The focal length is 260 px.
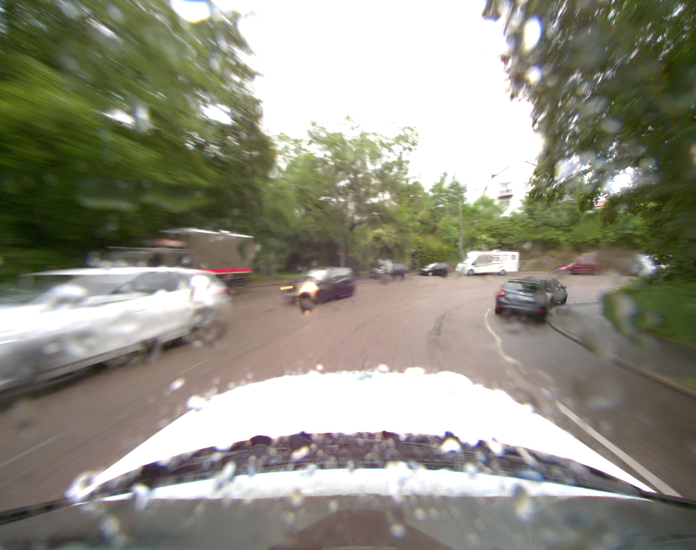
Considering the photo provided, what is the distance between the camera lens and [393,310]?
32.4 ft

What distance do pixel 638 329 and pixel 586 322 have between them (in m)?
1.43

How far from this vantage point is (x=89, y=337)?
3679 millimetres

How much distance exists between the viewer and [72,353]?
137 inches

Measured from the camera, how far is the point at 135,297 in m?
4.27

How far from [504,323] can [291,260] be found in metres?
23.8

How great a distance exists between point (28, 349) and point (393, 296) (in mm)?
12100

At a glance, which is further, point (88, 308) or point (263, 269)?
point (263, 269)

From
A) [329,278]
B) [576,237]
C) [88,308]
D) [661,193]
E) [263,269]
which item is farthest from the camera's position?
[576,237]

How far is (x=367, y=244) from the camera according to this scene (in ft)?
111

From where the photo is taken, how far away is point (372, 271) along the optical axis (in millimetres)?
29270

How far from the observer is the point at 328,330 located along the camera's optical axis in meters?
6.57

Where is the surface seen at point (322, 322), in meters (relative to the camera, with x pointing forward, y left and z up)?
(7.36, 0.86, -1.36)

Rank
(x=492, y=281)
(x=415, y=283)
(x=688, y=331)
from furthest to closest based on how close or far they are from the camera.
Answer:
1. (x=492, y=281)
2. (x=415, y=283)
3. (x=688, y=331)

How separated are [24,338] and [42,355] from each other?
0.96ft

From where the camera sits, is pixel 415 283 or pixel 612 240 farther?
pixel 612 240

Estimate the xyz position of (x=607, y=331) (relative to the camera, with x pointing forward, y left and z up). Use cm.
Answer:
(707, -691, -156)

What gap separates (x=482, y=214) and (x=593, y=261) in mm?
15813

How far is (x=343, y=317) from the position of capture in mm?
8167

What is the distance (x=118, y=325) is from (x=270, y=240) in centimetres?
2588

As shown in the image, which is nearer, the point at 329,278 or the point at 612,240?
the point at 329,278

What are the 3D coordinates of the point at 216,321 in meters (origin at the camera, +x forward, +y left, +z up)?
(6.05, 3.16, -1.09)

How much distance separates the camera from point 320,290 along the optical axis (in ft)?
36.3
